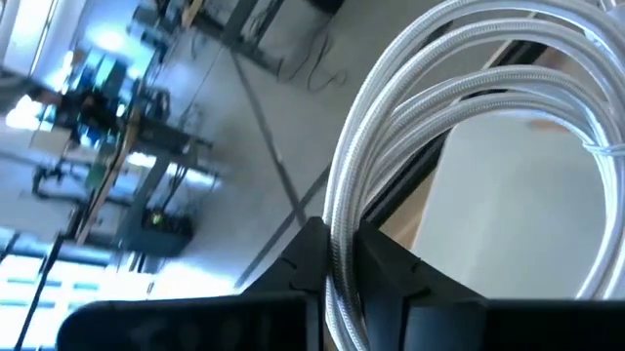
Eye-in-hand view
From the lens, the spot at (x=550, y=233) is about 22.7 cm away.
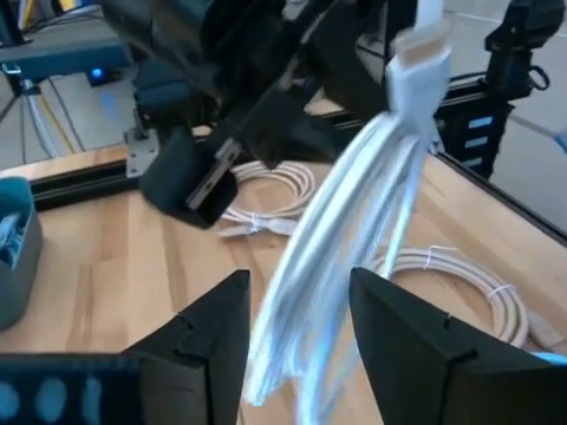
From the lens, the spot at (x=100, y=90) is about 321.1 cm away.
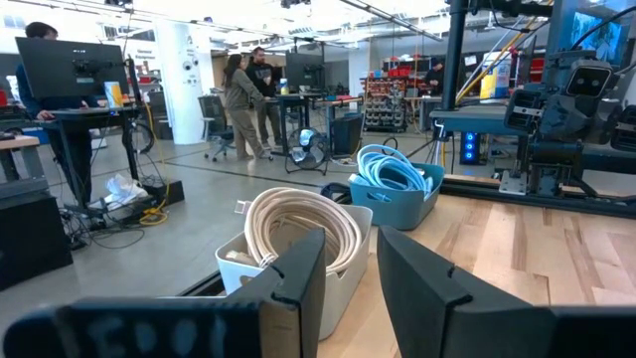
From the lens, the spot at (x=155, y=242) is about 259.3 cm away.
